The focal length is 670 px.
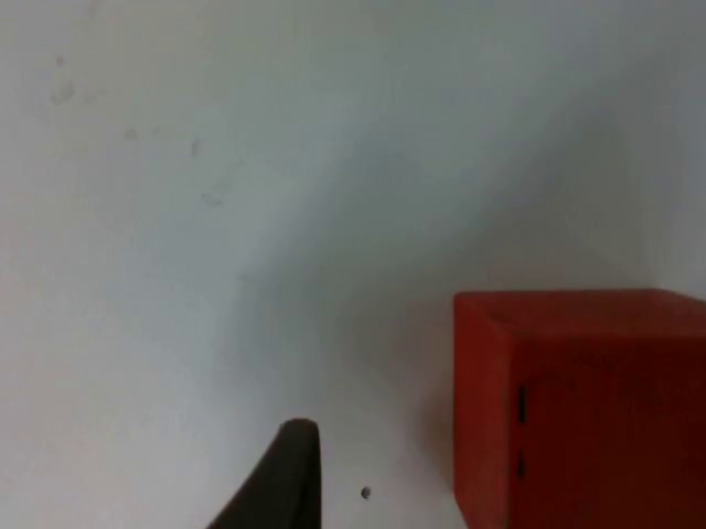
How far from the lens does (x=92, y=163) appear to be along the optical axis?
148mm

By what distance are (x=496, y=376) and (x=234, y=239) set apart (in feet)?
0.22

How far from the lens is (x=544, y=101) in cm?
15.3

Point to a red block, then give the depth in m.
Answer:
(579, 409), 0.110 m

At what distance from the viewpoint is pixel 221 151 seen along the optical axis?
5.88 inches

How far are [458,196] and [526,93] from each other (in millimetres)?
28

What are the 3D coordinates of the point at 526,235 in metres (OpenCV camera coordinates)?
(0.040, -0.011, 0.156)

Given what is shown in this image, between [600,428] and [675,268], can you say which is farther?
[675,268]

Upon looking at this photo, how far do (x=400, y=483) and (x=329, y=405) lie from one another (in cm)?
2.6

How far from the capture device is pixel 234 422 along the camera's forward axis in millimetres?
156

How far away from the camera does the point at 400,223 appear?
0.503ft

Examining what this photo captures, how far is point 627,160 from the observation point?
0.16 metres

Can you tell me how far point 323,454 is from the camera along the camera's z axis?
15.8 centimetres

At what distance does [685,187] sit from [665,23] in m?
0.04

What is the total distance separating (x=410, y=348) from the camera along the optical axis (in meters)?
0.16

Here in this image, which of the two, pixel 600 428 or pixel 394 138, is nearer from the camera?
pixel 600 428

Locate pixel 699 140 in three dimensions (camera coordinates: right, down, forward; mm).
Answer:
(80, -33, 156)
